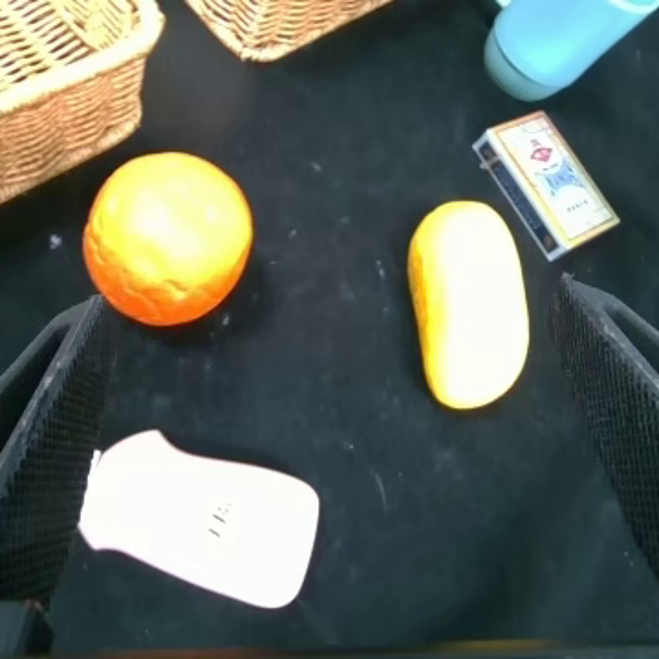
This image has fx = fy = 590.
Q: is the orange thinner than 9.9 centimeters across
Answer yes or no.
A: Yes.
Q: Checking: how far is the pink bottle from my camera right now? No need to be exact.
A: Around 23 centimeters.
